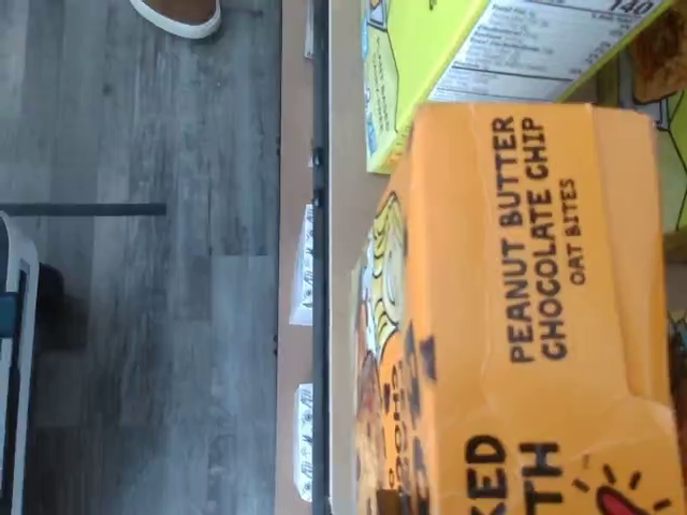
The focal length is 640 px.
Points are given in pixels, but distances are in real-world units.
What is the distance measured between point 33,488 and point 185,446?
0.206 metres

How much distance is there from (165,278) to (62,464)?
291 millimetres

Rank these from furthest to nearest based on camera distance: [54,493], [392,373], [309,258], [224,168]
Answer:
1. [224,168]
2. [54,493]
3. [309,258]
4. [392,373]

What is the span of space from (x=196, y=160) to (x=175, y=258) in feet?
0.526

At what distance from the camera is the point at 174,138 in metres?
1.022

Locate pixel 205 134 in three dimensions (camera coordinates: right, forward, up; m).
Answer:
(-0.234, 1.030, 0.214)

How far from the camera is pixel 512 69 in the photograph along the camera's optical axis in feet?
0.629

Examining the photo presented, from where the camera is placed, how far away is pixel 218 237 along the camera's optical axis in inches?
39.22

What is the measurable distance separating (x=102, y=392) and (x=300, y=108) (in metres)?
0.502

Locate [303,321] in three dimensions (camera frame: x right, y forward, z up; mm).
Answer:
(-65, 847, -68)

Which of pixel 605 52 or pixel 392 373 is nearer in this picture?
pixel 392 373

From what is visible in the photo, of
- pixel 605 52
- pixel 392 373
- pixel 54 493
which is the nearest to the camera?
pixel 392 373

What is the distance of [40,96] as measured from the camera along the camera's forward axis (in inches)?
39.79

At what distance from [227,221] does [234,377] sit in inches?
9.42

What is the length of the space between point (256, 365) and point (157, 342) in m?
0.147

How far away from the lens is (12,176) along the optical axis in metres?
0.978

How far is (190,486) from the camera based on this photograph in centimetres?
91.1

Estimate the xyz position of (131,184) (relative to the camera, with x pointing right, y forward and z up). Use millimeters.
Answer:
(-339, 997, 131)

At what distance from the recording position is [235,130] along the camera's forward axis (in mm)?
1039

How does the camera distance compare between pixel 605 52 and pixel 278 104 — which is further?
pixel 278 104

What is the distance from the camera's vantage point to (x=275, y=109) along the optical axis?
3.465ft

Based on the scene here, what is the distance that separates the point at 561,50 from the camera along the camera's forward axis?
7.18 inches

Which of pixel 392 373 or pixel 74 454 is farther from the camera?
pixel 74 454
